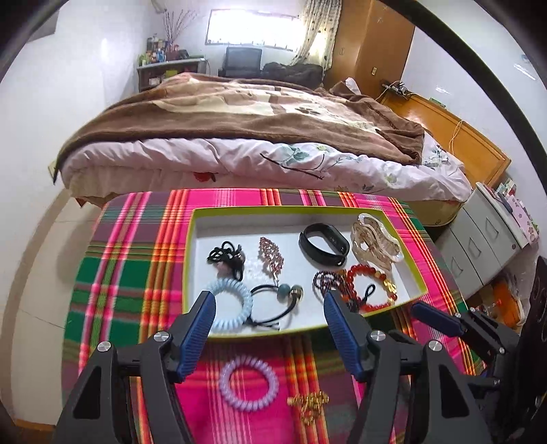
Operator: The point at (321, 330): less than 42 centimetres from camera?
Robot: yes
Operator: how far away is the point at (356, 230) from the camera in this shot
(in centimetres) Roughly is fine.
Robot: approx. 28 centimetres
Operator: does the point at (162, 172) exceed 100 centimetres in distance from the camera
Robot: no
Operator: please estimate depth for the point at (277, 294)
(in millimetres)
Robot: approx. 220 millimetres
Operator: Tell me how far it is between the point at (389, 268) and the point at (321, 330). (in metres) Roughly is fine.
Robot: approx. 0.13 metres
